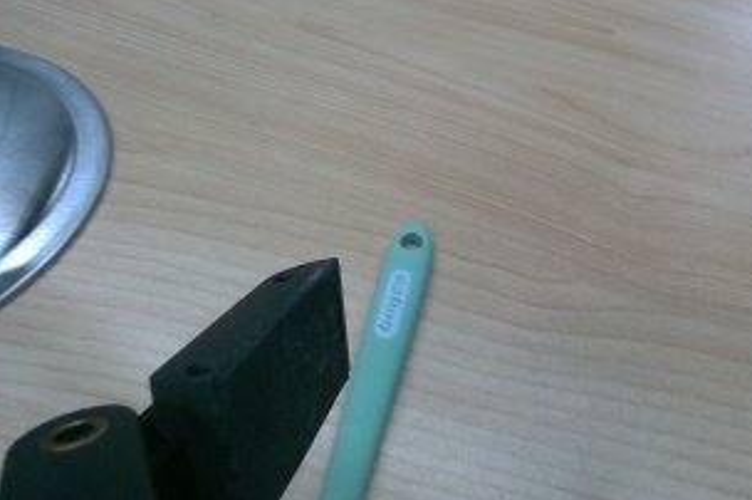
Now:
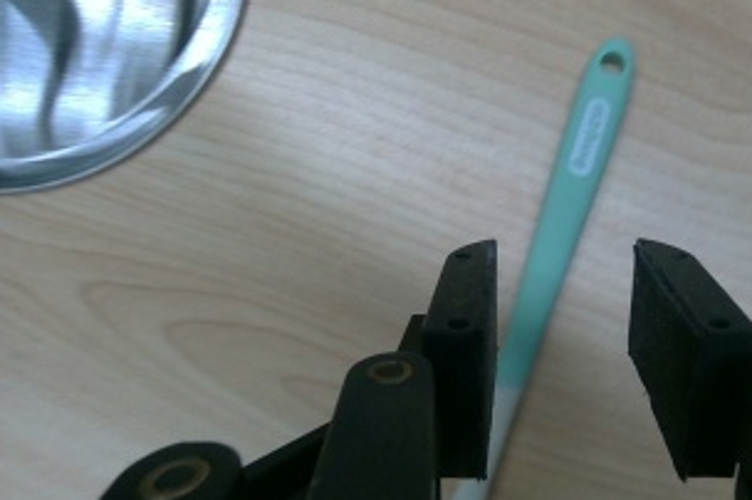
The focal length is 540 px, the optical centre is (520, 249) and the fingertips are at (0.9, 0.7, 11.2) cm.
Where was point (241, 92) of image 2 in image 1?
[63, 294]
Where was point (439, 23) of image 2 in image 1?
[282, 227]
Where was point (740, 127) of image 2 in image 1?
[563, 295]
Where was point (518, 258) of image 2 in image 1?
[333, 431]
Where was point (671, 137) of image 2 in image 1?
[502, 308]
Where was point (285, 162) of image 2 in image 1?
[96, 359]
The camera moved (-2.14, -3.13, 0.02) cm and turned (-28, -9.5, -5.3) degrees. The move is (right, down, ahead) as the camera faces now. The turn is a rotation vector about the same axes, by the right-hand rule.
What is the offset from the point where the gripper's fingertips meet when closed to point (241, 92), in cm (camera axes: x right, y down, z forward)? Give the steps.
Same point in image 1: (63, 294)
Lens distortion: small
With the camera's turn undone = (63, 294) rotated by (28, 9.5, 5.3) degrees = (175, -11)
Shift in y = -11 - 92 = -103 px
Pixels from centre = -11 - 249 = -260 px
Depth = (focal length × move down - pixels from centre × move ahead) / shift = (540 × (-3.13) - (-260) × 0.02) / (-103) = (-1690.2 - (-5.2)) / (-103) = -1685 / (-103) = 16.4 cm
Right of the camera = (x - centre x) × depth / focal length = (241 - 520) × 16.4 / 540 = -8.5 cm
Down from the camera = (y - centre y) × depth / focal length = (92 - 249) × 16.4 / 540 = -4.8 cm
Offset = (right, down, depth) - fingertips = (-8.5, -4.8, 16.4) - (0.9, 0.7, 11.2) = (-9.4, -5.5, 5.2) cm
Is that point where the fingertips would close? no
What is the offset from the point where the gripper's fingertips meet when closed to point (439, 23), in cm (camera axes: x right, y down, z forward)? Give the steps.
Same point in image 1: (282, 227)
Lens distortion: small
With the camera's turn undone = (282, 227) rotated by (28, 9.5, 5.3) degrees = (371, -78)
Shift in y = -78 - 23 = -101 px
Pixels from centre = -78 - 249 = -327 px
Depth = (focal length × move down - pixels from centre × move ahead) / shift = (540 × (-3.13) - (-327) × 0.02) / (-101) = (-1690.2 - (-6.54)) / (-101) = -1683.66 / (-101) = 16.7 cm
Right of the camera = (x - centre x) × depth / focal length = (439 - 520) × 16.7 / 540 = -2.5 cm
Down from the camera = (y - centre y) × depth / focal length = (23 - 249) × 16.7 / 540 = -7.0 cm
Offset = (right, down, depth) - fingertips = (-2.5, -7.0, 16.7) - (0.9, 0.7, 11.2) = (-3.4, -7.7, 5.5) cm
Is that point where the fingertips would close? no
